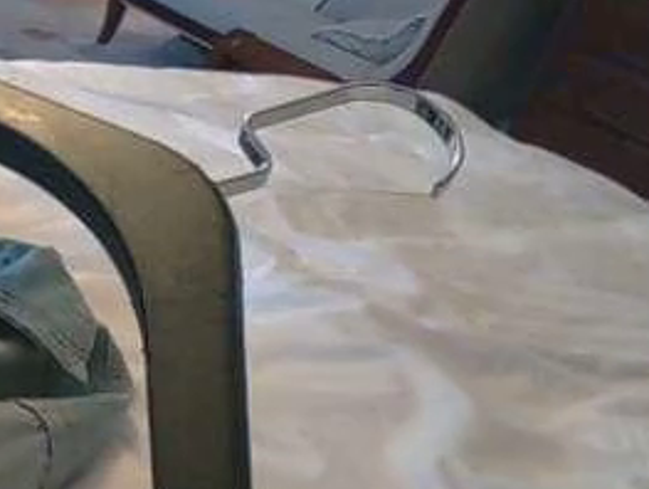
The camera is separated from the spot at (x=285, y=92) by 1.4 m.
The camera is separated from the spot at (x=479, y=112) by 3.5 m.
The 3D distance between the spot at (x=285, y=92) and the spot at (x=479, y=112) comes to 2.2 m.
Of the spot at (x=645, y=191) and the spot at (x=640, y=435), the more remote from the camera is the spot at (x=645, y=191).
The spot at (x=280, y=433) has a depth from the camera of 0.6 m.
